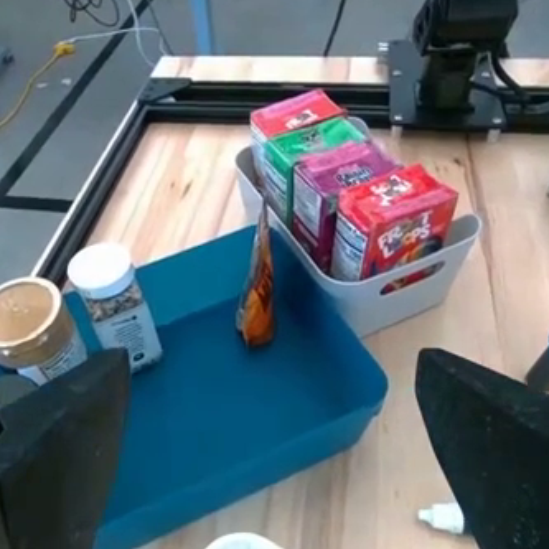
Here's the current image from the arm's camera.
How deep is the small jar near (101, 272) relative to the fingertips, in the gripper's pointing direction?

250 millimetres.

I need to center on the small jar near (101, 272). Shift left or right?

Left.

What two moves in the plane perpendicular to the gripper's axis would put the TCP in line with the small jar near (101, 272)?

Left: 98 millimetres, then down: 62 millimetres.

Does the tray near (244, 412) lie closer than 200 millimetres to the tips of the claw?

No.

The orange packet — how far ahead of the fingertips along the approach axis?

288 millimetres.

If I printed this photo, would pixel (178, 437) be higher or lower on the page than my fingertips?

Lower.

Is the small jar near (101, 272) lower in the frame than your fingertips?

No.

